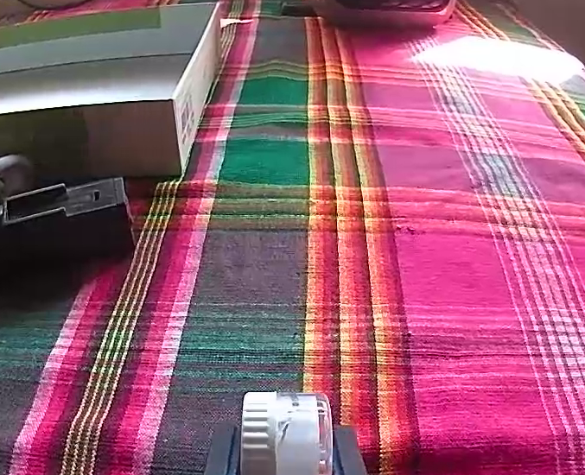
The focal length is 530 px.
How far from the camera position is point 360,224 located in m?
0.193

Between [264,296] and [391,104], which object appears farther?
[391,104]

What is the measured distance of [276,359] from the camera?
0.478 ft

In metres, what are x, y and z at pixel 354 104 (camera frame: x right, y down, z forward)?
(0.032, -0.070, 0.272)

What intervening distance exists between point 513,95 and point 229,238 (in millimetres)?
215

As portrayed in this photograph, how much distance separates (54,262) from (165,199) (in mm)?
51

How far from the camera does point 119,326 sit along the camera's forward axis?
0.155 meters

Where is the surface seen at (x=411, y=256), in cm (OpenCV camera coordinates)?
(4.1, 0.6, 18.1)

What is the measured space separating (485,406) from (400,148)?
0.135m

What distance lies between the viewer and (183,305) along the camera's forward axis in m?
0.162

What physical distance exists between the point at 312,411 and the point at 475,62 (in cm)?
31.0

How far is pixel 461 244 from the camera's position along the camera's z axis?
0.611ft

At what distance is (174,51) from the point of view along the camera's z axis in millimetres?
322

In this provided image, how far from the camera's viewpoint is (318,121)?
0.252 meters

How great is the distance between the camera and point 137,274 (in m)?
0.172

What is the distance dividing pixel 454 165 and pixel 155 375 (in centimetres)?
15.7

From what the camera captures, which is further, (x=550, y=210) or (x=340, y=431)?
(x=550, y=210)

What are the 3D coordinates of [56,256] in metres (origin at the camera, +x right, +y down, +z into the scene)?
(-0.080, 0.005, 0.169)

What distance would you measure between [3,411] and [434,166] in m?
0.191

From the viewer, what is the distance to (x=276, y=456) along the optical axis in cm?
9.6

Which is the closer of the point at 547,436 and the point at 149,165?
the point at 547,436

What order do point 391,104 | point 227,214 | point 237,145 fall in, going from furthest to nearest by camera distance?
1. point 391,104
2. point 237,145
3. point 227,214

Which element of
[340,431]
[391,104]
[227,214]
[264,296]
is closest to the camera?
[340,431]
